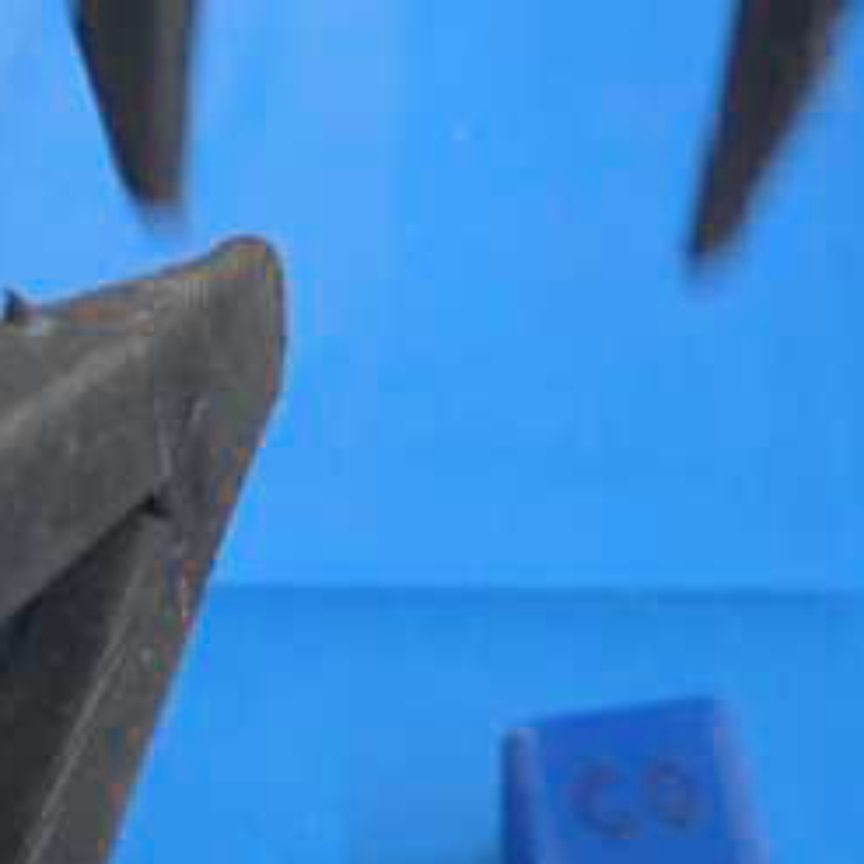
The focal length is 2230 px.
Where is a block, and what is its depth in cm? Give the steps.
Position in the image: (638, 827)
Edge pixels: (505, 830), (753, 830)
Apparent size = 753 - 505 = 248 px
Actual size: about 3.9 cm
Depth = focal length * actual size / apparent size = 2230 * 3.9 / 248 = 35.1 cm
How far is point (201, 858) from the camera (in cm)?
40.3
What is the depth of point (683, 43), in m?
0.56
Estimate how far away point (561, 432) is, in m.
0.47
